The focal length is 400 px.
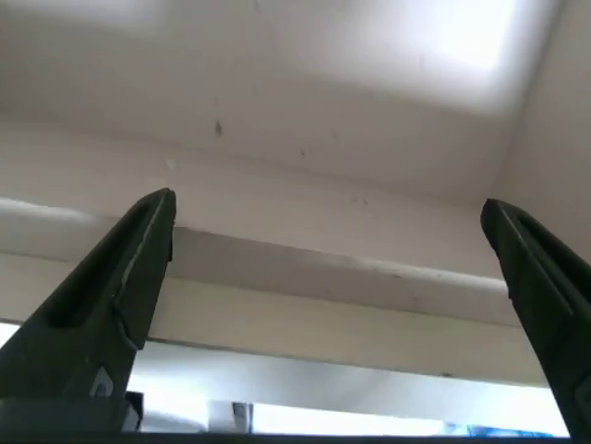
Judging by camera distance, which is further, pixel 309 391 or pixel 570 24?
pixel 570 24

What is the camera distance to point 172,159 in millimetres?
204

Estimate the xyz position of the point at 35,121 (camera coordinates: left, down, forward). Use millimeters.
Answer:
(143, -55, 223)

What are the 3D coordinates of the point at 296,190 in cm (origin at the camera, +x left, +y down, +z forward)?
(0.0, -1.6, 20.1)

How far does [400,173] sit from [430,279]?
11.2 centimetres

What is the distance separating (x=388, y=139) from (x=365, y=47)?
0.173 feet

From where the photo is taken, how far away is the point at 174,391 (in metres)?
0.123

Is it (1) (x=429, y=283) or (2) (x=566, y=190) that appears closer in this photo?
(1) (x=429, y=283)

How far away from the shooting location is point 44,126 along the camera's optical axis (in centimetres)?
21.9

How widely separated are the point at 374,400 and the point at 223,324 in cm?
5.4

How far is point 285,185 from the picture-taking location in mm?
206

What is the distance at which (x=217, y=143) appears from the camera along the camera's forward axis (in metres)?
0.233

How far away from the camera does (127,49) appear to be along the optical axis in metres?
0.213

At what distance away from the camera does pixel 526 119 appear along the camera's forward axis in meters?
0.233

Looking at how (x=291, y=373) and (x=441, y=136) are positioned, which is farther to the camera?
(x=441, y=136)

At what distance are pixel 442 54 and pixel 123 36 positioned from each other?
0.563 ft

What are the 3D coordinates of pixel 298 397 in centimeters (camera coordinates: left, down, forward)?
(-0.1, 5.5, 12.7)

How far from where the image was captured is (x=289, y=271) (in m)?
0.144

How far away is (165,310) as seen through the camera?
12.8 centimetres

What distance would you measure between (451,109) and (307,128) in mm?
85

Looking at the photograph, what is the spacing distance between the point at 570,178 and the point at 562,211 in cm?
1.7
